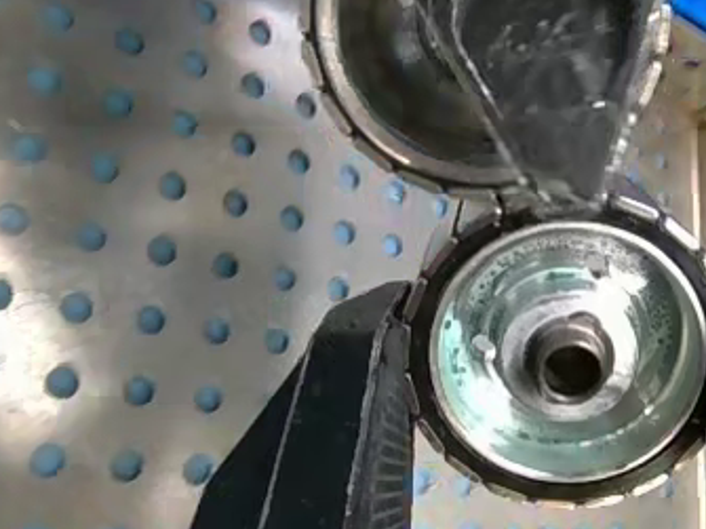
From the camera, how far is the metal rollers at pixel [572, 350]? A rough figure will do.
0.09 meters.
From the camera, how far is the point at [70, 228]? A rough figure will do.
0.17 meters.
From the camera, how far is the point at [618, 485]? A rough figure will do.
0.09 meters.
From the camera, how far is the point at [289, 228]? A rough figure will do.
0.20 meters.
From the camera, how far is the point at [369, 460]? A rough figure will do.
0.07 meters.
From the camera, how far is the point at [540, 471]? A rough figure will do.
0.09 meters.
